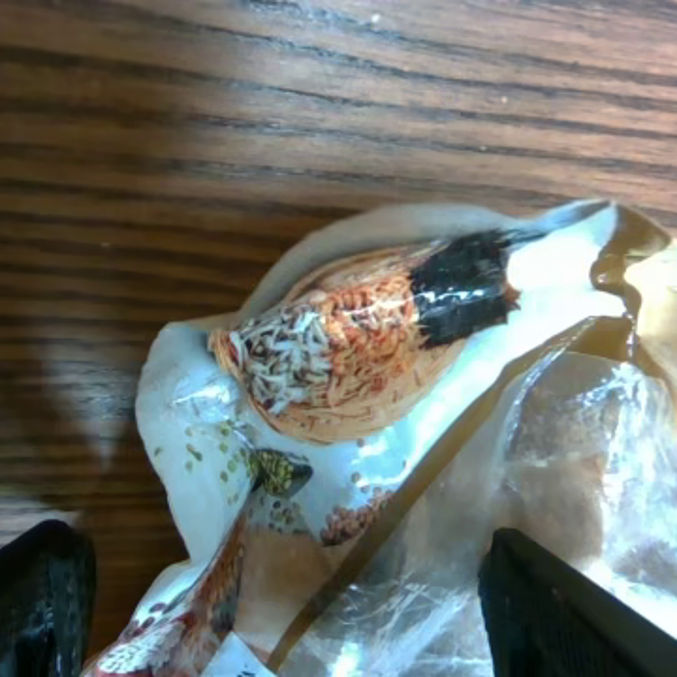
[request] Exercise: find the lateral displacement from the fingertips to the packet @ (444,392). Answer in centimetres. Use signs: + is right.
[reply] 2.4
